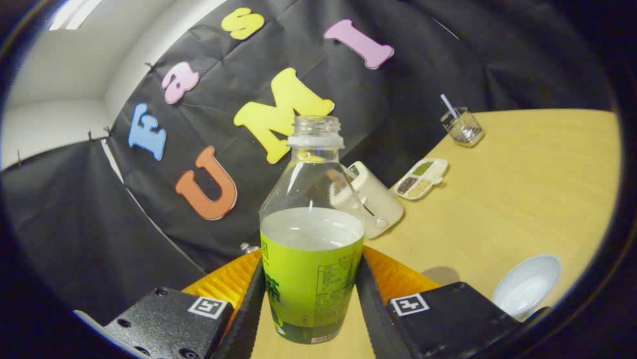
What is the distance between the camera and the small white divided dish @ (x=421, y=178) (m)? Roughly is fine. 0.55 meters
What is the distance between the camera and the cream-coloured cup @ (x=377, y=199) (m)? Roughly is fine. 0.49 meters
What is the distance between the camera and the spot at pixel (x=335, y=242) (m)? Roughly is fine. 0.10 meters
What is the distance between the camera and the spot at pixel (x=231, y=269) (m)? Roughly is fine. 0.11 meters
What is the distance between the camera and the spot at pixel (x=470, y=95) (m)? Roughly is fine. 0.65 meters
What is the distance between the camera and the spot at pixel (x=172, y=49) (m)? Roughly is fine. 0.73 meters
